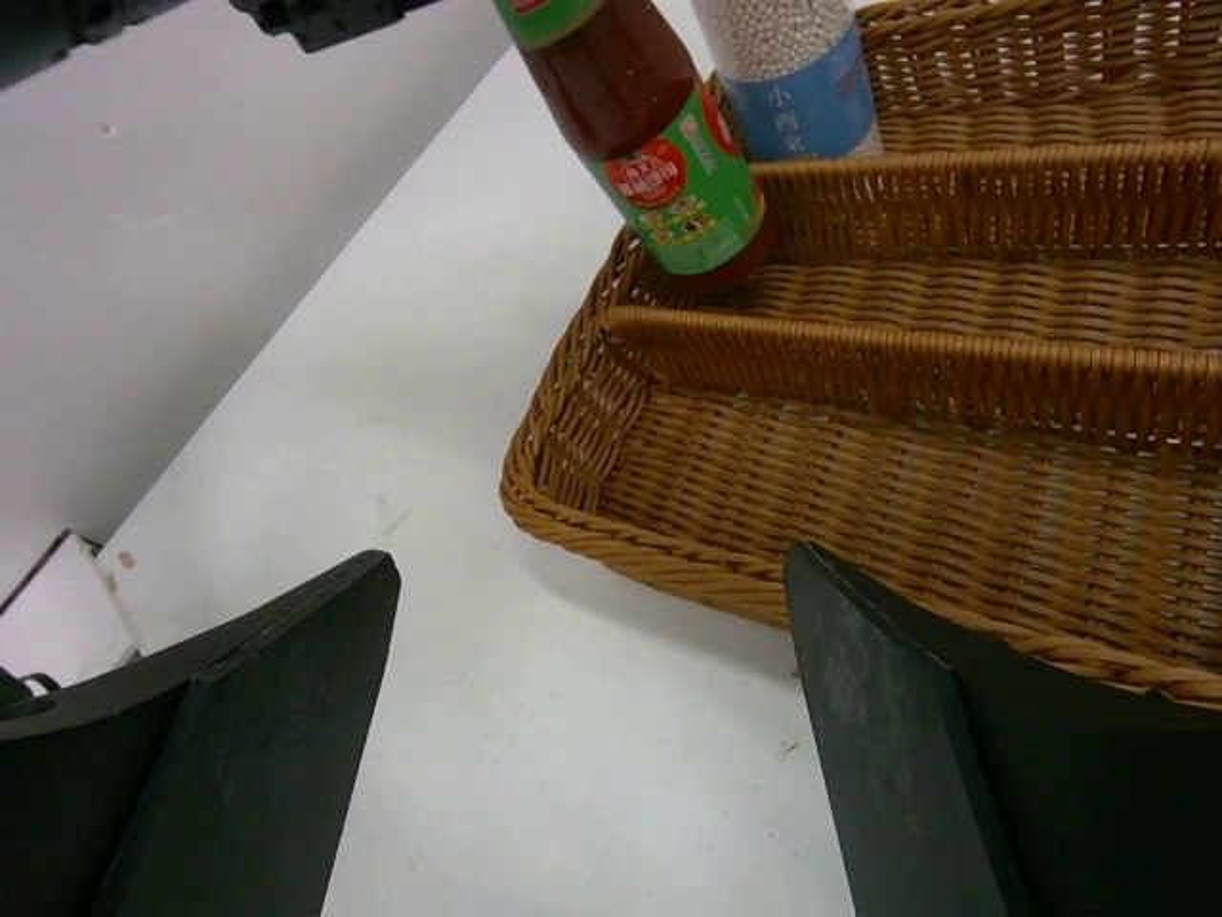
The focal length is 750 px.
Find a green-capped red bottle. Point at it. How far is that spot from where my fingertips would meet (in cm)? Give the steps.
Where the fingertips would meet: pixel (589, 563), depth: about 14.9 cm
Green-capped red bottle: pixel (617, 77), depth: about 25.0 cm
Forward = object depth - fingertip depth = 25.0 - 14.9 = 10.1 cm
Right of the fingertips: about 0.6 cm
Down from the fingertips: about -14.9 cm
Straight-line distance = sqrt(forward^2 + right^2 + down^2) = sqrt(10.1^2 + 0.6^2 + (-14.9)^2) = 18.0 cm
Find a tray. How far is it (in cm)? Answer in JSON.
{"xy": [961, 392], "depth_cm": 26.4}
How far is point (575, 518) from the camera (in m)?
0.284
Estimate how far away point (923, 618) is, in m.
0.100
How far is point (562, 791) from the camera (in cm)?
29.9
